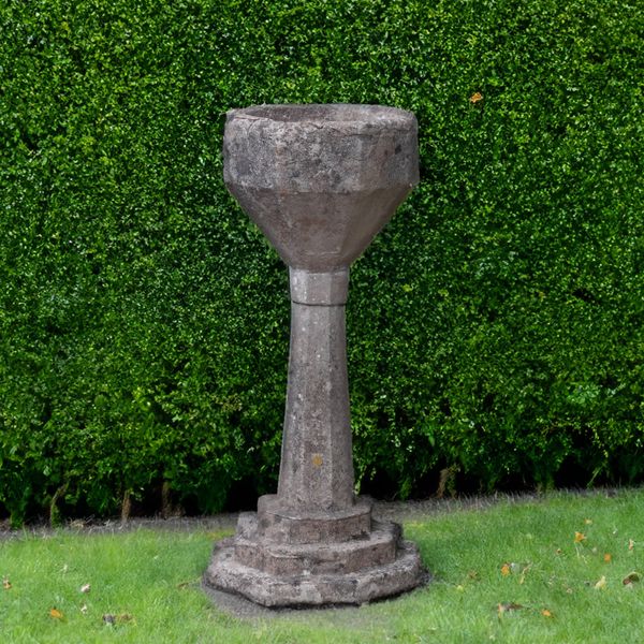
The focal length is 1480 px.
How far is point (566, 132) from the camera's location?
739cm

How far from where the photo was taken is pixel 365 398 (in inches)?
297

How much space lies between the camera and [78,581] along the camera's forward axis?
654 centimetres

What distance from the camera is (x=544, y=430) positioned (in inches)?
304

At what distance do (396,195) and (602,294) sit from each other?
5.82 ft

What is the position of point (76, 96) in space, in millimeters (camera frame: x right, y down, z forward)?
(-1186, -1092, 7156)

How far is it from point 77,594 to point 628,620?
2.33 meters

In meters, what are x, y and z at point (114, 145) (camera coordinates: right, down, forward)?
(-1.01, -0.86, 7.18)

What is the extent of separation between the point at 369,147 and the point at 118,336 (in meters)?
1.96

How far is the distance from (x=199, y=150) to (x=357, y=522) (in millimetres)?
2009

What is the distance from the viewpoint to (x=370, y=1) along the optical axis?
7180 millimetres

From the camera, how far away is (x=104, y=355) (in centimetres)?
737

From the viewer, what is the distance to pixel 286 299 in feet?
24.2

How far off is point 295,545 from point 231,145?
173 cm

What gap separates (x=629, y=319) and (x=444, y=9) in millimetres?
1852

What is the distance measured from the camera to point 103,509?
7711 millimetres

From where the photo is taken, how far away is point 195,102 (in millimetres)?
7180

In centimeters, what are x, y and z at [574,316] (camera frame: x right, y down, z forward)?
(129, -3, 757)

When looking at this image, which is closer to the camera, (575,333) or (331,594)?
(331,594)

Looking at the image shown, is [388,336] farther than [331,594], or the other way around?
[388,336]
